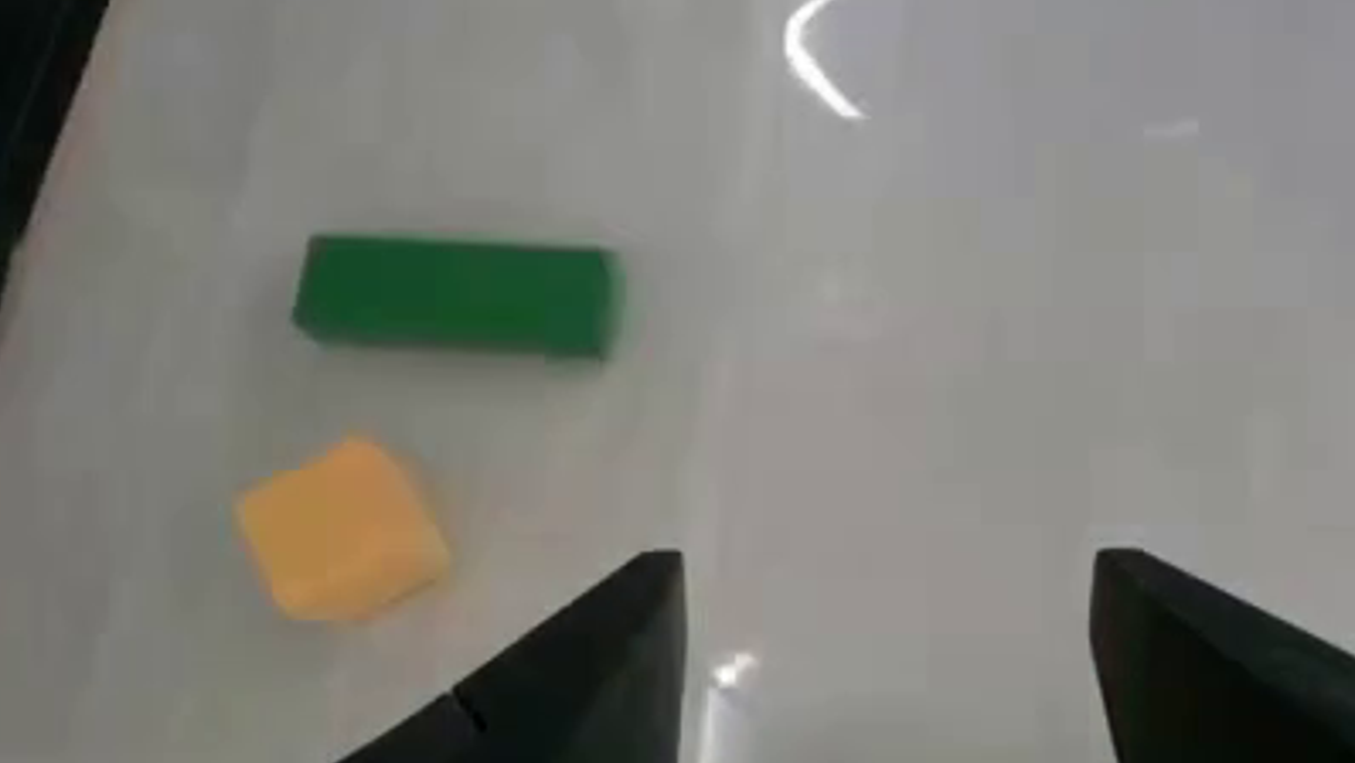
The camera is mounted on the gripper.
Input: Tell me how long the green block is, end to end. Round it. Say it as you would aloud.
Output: eight centimetres
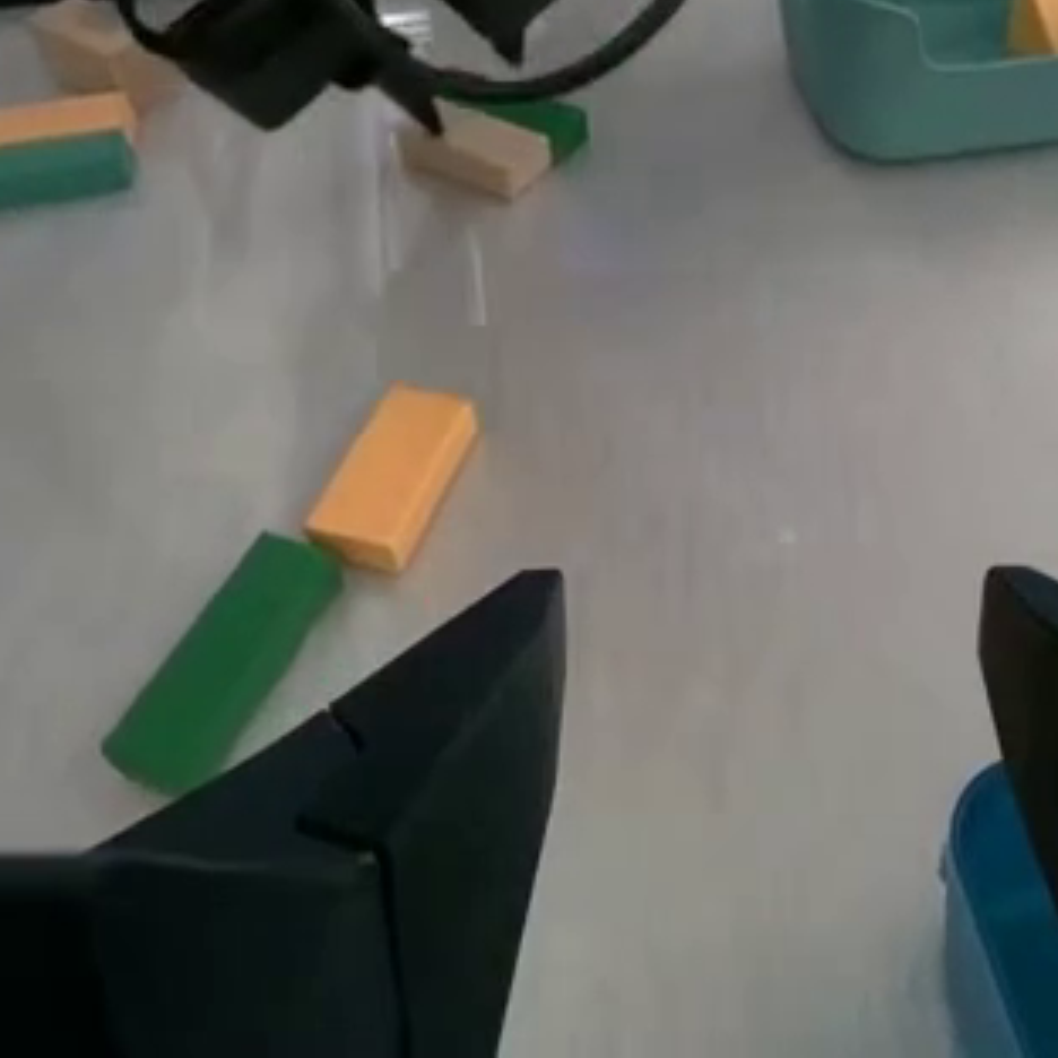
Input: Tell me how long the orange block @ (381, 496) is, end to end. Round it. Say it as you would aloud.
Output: six centimetres
